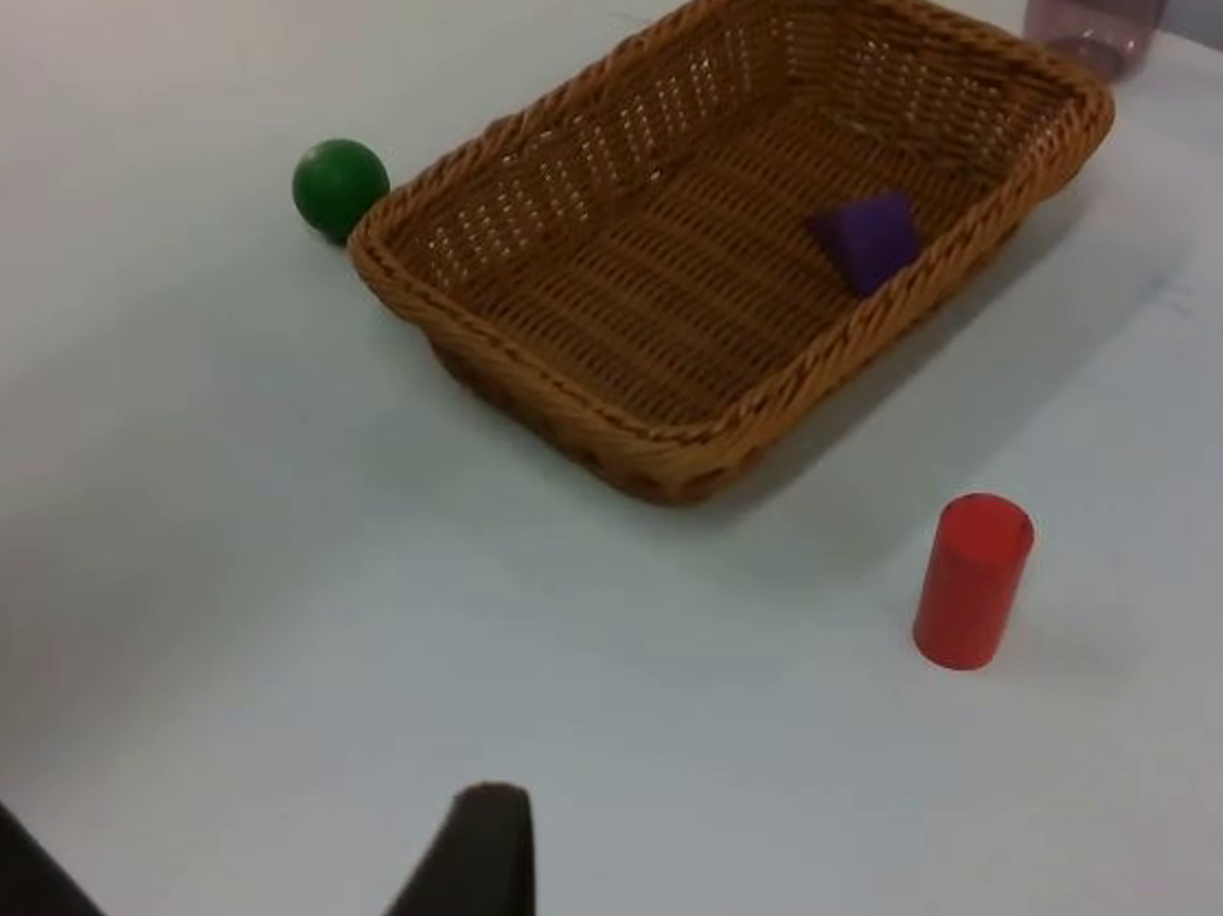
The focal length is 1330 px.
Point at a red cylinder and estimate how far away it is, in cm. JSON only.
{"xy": [983, 544], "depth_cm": 41.2}
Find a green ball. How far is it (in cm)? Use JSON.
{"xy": [340, 178], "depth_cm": 60.5}
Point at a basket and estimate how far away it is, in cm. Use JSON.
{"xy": [608, 261], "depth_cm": 59.6}
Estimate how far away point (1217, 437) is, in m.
0.529
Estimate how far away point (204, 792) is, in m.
0.431
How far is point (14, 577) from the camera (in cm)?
49.1
